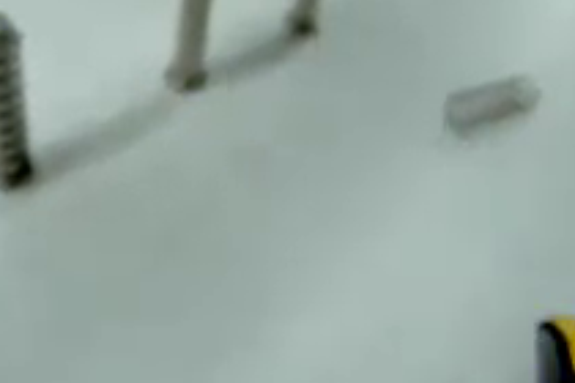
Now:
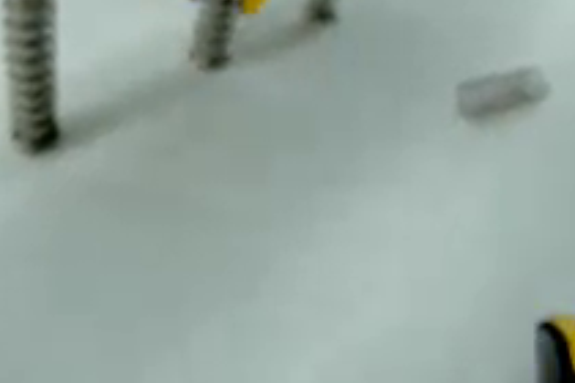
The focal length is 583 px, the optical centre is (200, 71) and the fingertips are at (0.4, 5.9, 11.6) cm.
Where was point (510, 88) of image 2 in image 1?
[502, 98]
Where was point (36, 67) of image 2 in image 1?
[5, 103]
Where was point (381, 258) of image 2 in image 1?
[370, 282]
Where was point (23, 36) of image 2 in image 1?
out of view
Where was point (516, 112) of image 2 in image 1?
[507, 121]
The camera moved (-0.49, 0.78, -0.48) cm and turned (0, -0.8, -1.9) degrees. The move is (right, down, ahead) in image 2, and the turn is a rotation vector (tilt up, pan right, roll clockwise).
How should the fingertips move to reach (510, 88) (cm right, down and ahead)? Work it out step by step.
In image 1: (502, 98)
Lens distortion: too large to triangulate
Estimated depth ≈ 23.5 cm
Right of the camera ≈ 13.9 cm
Down from the camera ≈ 0.8 cm
From the fingertips = (right, down, depth) - fingertips = (13.9, 0.8, 23.5) - (0.4, 5.9, 11.6) = (13.5, -5.1, 11.9) cm
If I closed now, would that point be between the fingertips? no
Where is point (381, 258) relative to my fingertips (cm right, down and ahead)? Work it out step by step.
In image 1: (370, 282)
Lens distortion: too large to triangulate
Estimated depth ≈ 16.5 cm
Right of the camera ≈ 5.5 cm
Down from the camera ≈ 5.7 cm
From the fingertips = (right, down, depth) - fingertips = (5.5, 5.7, 16.5) - (0.4, 5.9, 11.6) = (5.1, -0.2, 4.9) cm
If I closed now, would that point be between the fingertips? no
